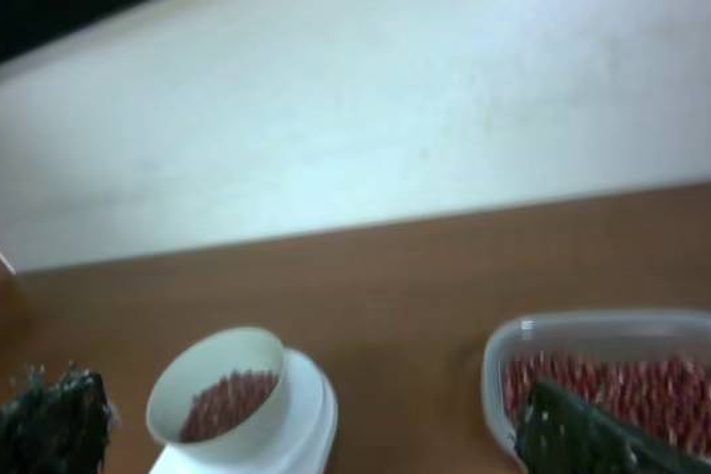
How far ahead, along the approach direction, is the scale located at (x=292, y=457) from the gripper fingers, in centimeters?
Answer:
15.7
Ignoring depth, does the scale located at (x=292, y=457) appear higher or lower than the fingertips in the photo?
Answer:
lower
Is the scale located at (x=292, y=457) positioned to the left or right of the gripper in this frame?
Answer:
left
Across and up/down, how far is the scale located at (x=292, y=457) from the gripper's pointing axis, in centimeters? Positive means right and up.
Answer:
[-2.2, -21.8]
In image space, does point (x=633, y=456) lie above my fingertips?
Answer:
no
